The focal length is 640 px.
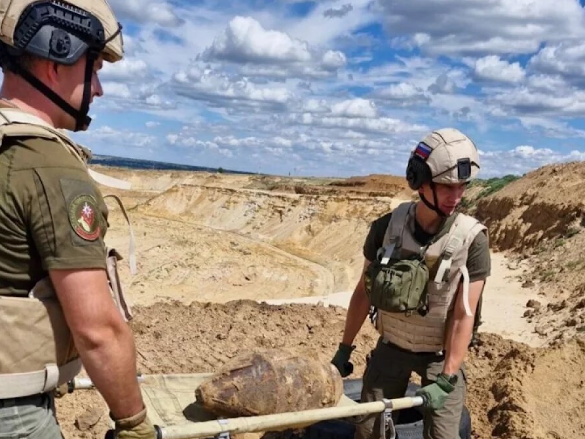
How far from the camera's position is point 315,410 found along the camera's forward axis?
3248 mm

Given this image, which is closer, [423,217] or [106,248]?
[106,248]

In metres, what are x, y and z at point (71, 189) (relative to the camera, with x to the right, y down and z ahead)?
(-0.70, -0.09, 2.03)

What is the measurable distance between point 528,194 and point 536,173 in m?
4.75

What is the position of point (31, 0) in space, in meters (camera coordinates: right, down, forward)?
(-0.88, -0.74, 2.15)

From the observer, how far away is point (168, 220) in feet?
116

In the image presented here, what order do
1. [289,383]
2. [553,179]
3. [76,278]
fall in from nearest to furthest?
[76,278], [289,383], [553,179]

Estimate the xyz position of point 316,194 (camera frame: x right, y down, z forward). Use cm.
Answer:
(136, -141, 3577)

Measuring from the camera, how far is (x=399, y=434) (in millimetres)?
4704

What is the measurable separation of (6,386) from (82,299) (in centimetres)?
40

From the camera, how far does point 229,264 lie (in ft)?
70.6

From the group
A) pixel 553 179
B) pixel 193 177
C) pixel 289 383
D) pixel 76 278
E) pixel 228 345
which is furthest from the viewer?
pixel 193 177

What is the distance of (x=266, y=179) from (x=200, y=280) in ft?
126

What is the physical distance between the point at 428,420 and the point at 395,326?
0.62m

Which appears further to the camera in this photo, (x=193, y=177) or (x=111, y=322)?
(x=193, y=177)

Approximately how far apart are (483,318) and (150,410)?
971cm

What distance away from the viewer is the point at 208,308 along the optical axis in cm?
1015

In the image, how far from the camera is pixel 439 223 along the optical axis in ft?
13.1

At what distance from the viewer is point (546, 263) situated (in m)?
16.0

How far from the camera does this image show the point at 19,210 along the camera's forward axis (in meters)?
2.00

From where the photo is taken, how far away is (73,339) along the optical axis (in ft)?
6.97

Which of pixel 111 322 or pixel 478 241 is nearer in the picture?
pixel 111 322

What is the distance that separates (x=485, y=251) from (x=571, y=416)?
3738 millimetres
